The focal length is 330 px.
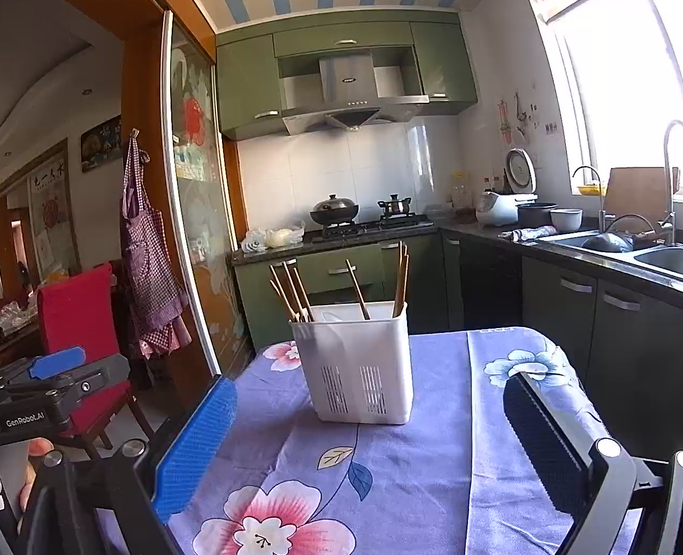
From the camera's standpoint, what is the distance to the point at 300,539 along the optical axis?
246 millimetres

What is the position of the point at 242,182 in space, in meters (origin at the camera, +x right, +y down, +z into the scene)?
(-0.766, -0.731, 2.385)

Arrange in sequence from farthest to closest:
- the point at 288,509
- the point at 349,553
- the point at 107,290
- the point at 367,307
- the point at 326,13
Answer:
the point at 326,13, the point at 107,290, the point at 367,307, the point at 288,509, the point at 349,553

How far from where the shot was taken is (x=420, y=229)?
6.365 ft

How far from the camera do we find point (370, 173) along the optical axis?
7.971 feet

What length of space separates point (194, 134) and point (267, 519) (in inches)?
72.08

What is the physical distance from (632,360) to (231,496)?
87.2 cm

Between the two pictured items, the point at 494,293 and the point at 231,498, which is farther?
the point at 494,293

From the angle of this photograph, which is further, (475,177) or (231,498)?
(475,177)

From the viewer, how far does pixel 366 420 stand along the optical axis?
423 mm

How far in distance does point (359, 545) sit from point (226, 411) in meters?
0.25

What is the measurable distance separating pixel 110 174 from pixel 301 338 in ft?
9.61

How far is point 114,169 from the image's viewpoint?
228.7 centimetres

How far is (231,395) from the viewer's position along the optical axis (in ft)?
0.35

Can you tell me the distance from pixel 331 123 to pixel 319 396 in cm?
217.5

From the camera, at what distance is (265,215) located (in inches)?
95.96

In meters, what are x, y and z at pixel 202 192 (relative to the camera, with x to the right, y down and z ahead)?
(-0.775, -0.472, 1.672)

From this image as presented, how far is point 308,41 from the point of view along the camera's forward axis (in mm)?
1823

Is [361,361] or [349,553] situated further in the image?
[361,361]

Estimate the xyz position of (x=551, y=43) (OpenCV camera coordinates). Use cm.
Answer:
(110.7, -130.5, 117.4)

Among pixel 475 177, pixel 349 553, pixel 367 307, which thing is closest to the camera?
pixel 349 553

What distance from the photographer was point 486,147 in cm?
208.9

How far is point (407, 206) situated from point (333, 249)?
0.66 meters
